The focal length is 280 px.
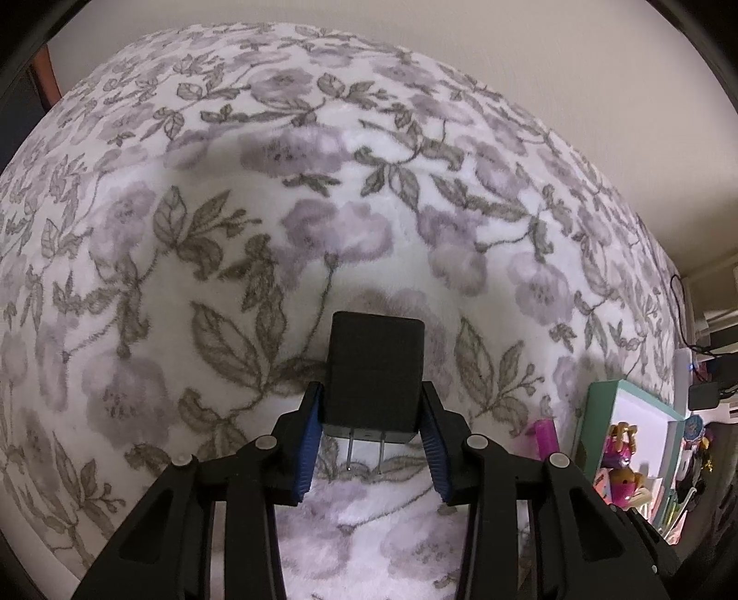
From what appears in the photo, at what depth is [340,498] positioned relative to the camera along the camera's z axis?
12.9cm

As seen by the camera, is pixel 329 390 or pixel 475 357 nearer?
pixel 329 390

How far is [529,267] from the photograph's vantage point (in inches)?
7.54

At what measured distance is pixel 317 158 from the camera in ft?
0.57

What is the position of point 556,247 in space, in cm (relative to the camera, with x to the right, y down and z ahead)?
(16.5, -6.1, 20.4)

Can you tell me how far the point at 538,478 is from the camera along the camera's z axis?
0.06 m

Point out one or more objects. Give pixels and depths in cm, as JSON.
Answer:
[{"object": "black plug adapter", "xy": [374, 374], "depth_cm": 10.8}, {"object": "floral blanket", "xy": [323, 185], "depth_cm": 17.0}]

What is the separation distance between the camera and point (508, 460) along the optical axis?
6.8cm

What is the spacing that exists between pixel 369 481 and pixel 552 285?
196 mm

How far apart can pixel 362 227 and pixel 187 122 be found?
0.621 feet

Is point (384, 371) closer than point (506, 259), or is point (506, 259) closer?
point (384, 371)

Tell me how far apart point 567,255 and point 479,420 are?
0.17m

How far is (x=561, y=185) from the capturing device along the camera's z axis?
0.24 m

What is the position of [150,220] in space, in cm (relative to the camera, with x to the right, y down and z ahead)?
(-14.4, -6.4, 13.9)

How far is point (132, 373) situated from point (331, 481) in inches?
5.03

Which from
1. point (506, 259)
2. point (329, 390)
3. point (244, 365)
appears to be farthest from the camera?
point (506, 259)

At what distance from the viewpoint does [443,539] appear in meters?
0.13

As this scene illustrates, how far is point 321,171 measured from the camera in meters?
0.17
